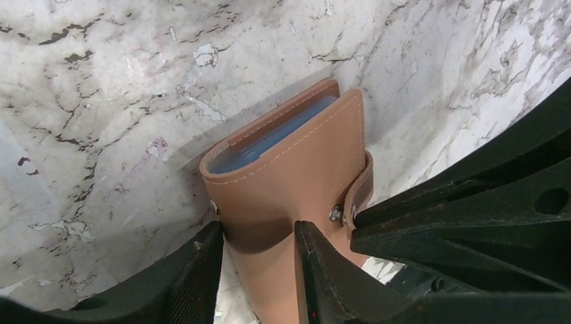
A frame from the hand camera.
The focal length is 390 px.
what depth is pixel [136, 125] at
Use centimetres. 11.9
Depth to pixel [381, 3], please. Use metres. 0.178
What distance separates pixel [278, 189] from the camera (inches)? 5.6
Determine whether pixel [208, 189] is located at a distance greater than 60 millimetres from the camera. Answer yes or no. Yes
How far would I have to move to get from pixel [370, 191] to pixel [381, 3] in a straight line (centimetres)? 8.5
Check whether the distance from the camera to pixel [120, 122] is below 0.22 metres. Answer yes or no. Yes
